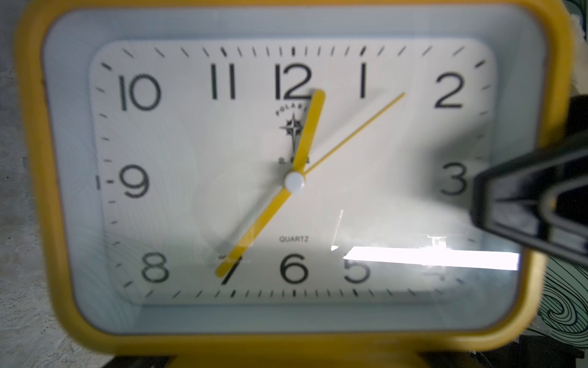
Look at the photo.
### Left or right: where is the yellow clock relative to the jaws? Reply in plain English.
Measured against the claw, the yellow clock lies left.

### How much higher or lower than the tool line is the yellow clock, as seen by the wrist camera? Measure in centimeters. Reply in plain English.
The up/down move of the end effector in its own frame that lines it up with the yellow clock is 6.7 centimeters up.

